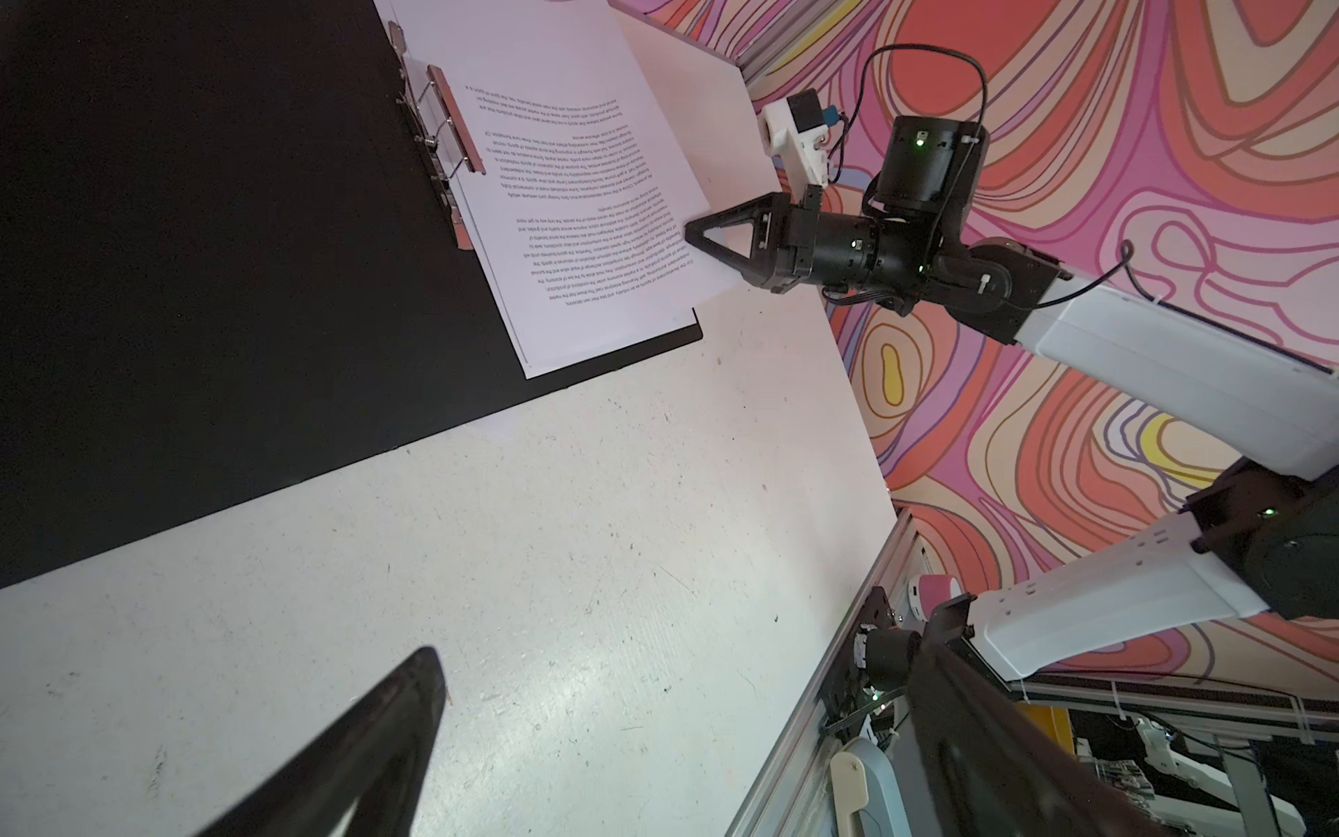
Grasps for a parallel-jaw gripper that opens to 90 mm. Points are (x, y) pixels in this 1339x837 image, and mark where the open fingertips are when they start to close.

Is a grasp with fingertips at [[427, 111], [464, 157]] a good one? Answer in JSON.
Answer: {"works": false, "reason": "too_narrow"}

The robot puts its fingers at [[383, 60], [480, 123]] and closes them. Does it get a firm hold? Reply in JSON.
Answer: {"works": true}

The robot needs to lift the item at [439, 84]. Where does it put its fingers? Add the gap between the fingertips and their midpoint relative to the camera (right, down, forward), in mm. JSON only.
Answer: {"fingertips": [[425, 68], [471, 201]], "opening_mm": 89, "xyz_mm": [-154, -176, 320]}

